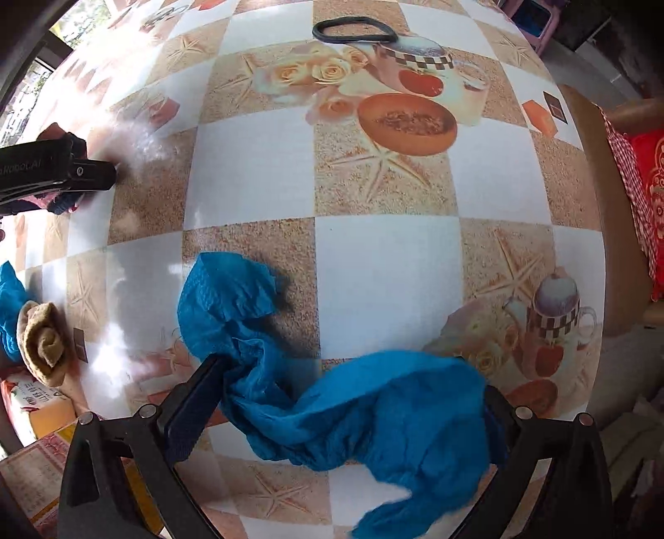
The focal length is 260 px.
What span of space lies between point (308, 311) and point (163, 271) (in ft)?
0.262

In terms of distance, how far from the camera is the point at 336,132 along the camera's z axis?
0.108m

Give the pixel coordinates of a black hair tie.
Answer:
(353, 30)

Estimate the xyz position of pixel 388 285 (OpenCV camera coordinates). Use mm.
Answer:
(23, 1, 109)

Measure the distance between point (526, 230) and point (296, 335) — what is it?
130mm

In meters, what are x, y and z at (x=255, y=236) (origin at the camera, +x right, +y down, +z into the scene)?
(-0.036, -0.021, 0.110)

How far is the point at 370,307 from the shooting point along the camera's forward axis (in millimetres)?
110

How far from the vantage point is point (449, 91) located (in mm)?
105

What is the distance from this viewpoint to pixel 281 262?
0.110m

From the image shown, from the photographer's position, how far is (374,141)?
108 mm

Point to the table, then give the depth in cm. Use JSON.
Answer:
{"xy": [385, 257], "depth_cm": 10.9}

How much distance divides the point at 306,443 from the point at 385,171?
0.126 m

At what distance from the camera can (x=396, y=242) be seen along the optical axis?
10.8 centimetres

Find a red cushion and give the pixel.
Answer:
(647, 186)

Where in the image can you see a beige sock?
[42, 339]

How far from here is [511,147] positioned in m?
0.105

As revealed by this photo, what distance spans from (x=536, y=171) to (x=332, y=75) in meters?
0.130

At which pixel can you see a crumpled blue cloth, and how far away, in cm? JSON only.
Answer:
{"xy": [356, 406], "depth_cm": 9.6}

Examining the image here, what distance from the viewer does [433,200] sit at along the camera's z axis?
108 millimetres
